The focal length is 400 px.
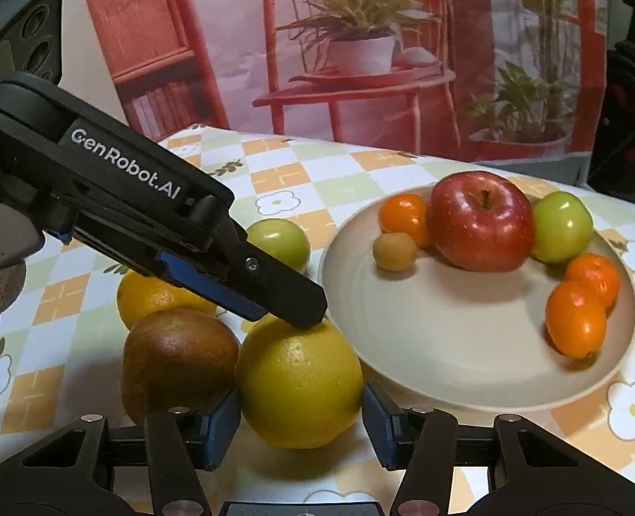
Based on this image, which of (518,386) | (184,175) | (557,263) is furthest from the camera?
(557,263)

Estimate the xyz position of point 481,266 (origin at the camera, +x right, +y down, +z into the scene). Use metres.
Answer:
(0.095, 0.003, 0.220)

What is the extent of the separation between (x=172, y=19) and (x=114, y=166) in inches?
30.50

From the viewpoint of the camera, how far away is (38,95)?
0.271 ft

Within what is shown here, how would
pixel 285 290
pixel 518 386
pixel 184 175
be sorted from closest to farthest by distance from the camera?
pixel 184 175
pixel 285 290
pixel 518 386

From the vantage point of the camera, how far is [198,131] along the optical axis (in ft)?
2.000

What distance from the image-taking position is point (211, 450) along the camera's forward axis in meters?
0.092

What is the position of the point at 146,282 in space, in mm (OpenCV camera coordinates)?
(-98, 12, 217)

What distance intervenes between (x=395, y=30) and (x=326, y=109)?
0.792ft

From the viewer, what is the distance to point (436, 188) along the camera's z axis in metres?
0.234

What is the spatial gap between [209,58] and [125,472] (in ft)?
2.568

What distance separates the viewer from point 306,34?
0.746 m

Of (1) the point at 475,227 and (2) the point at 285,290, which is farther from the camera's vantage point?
(1) the point at 475,227

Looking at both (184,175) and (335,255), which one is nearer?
(184,175)

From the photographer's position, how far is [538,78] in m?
0.855

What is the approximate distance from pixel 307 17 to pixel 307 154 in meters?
0.468

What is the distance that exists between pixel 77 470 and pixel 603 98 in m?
1.320

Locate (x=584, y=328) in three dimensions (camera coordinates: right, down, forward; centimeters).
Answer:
(13.7, 3.2, 17.0)

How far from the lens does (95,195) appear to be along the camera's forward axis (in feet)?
0.330

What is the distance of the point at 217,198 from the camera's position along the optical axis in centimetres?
11.2

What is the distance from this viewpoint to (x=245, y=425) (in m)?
0.191

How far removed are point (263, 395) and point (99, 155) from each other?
0.302 feet

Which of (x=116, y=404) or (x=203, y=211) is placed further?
(x=116, y=404)
